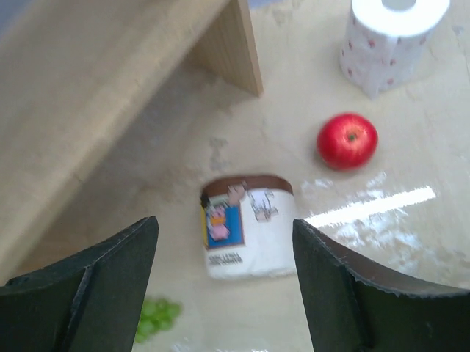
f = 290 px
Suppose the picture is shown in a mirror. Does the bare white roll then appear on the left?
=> yes
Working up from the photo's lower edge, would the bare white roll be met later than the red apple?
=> yes
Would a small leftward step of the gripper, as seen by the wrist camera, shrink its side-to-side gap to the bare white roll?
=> no
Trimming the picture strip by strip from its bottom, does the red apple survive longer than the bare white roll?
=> no
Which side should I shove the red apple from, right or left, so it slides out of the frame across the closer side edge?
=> left
